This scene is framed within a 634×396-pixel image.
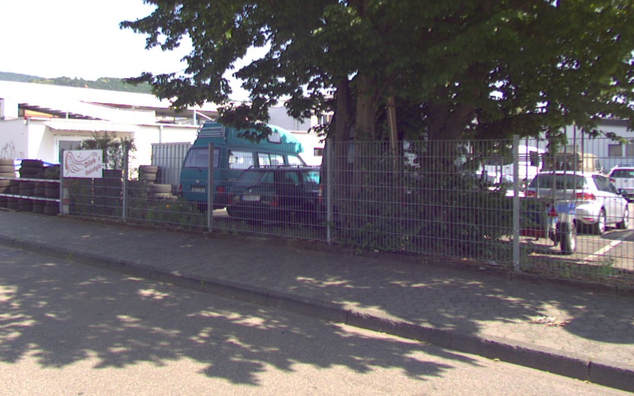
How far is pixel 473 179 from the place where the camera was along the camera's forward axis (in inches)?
315

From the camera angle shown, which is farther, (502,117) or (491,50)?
(502,117)

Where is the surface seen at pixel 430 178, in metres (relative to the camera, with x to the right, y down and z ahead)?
(1.67, -0.29, 8.41)

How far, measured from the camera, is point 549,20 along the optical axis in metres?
8.38

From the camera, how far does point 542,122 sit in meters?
8.67

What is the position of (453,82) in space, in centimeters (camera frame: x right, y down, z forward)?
(184, -153, 760)

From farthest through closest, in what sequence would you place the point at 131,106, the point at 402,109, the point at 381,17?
the point at 131,106
the point at 402,109
the point at 381,17

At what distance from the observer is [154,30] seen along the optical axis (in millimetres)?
9562

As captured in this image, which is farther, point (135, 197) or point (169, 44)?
point (135, 197)

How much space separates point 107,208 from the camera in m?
12.1

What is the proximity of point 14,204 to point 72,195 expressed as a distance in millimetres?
3328

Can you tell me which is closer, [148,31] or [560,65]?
[560,65]

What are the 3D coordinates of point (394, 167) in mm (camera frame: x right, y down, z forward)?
(1082, -427, 7858)

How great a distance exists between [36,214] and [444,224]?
10053mm

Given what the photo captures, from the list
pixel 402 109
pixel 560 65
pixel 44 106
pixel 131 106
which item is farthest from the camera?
pixel 131 106

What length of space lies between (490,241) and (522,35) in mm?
2730

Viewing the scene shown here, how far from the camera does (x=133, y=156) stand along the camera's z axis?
12.0m

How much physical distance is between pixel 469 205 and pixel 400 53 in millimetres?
3101

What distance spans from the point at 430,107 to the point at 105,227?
665 cm

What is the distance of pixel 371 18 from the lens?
6097 mm

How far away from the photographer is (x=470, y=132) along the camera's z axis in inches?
330

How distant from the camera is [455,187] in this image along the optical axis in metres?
8.16

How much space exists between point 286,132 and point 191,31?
18.3ft
